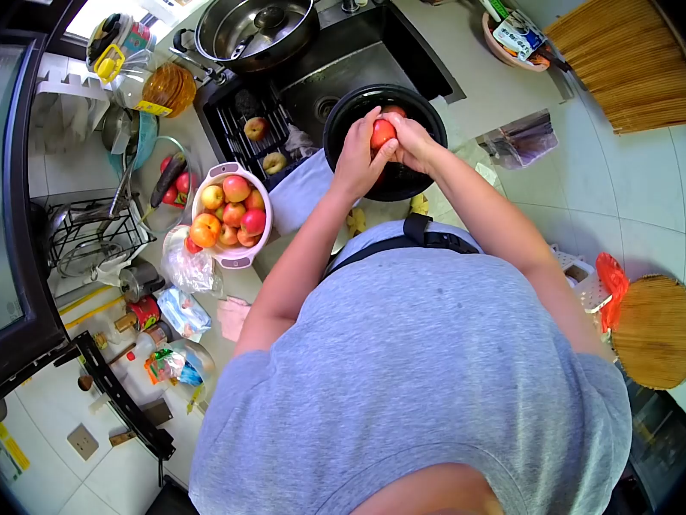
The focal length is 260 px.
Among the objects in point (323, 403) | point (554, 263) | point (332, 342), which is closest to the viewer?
point (323, 403)

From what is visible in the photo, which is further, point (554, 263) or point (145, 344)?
point (145, 344)

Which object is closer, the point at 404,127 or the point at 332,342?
the point at 332,342

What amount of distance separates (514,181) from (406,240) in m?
1.176

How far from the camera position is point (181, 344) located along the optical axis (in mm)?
737

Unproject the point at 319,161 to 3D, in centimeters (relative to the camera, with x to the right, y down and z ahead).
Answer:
(-5.7, -23.4, 60.9)

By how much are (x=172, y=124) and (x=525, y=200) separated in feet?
5.193

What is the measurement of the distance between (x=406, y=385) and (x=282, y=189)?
56.9cm

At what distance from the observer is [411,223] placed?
352 millimetres

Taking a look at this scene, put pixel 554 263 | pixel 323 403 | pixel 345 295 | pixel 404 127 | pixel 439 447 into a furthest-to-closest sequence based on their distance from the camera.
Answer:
pixel 404 127
pixel 554 263
pixel 345 295
pixel 323 403
pixel 439 447

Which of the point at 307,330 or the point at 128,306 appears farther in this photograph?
the point at 128,306

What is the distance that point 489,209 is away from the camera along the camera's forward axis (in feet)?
1.019

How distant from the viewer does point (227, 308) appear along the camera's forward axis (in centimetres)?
73.3

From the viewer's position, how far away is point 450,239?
1.099 ft

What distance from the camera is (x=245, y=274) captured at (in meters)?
0.735

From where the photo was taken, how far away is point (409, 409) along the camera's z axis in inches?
6.10

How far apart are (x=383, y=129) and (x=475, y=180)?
0.575ft

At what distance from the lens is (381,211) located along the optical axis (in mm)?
1352

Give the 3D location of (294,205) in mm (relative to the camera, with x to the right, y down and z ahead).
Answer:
(-120, -128, 640)

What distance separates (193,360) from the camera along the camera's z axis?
2.371ft

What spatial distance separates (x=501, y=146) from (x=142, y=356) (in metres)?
1.333

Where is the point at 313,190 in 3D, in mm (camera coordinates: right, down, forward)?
(-73, -163, 626)

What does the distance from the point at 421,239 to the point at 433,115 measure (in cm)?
28.1
